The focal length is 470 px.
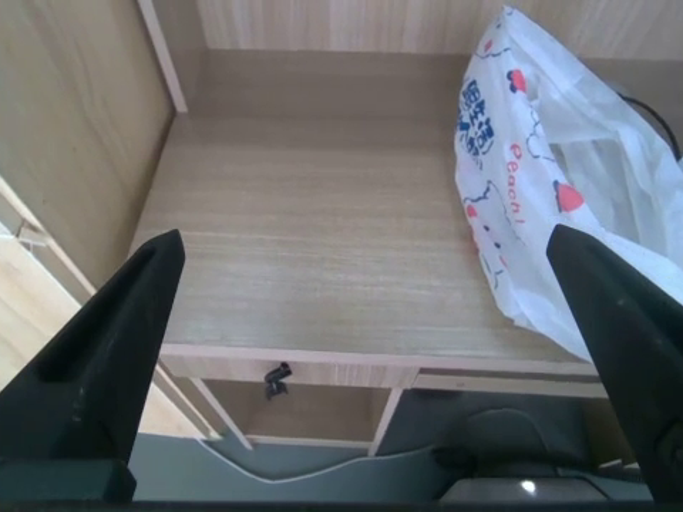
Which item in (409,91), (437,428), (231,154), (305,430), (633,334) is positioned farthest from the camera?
(437,428)

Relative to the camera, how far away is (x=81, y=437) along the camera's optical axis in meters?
0.074

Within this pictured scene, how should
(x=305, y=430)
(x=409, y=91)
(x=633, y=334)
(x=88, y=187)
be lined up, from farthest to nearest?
1. (x=305, y=430)
2. (x=409, y=91)
3. (x=88, y=187)
4. (x=633, y=334)

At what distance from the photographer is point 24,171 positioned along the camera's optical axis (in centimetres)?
32.9

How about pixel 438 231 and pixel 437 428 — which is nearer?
pixel 438 231

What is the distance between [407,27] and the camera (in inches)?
23.66

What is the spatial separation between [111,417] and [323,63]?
0.604m

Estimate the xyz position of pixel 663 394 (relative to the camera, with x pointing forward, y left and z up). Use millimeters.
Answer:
(86, -57, -25)

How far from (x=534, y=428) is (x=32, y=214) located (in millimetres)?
984

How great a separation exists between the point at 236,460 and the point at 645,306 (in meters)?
0.966

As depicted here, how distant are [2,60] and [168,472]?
2.774 feet

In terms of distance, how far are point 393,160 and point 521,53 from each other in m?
0.166

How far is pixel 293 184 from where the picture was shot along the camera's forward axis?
501mm

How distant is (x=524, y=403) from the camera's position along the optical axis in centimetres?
101.9

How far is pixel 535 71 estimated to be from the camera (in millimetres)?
508

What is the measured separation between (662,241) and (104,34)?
519 mm

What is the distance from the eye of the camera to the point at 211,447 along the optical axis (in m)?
0.944

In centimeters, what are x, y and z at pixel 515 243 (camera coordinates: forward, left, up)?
(41.6, -15.0, 1.0)

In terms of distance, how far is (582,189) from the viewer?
0.502m

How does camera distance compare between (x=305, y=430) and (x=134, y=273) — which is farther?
(x=305, y=430)

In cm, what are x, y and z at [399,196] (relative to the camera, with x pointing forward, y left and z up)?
(49.6, -5.9, 6.1)

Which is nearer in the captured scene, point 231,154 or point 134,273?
point 134,273

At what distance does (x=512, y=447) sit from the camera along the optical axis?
0.968 meters
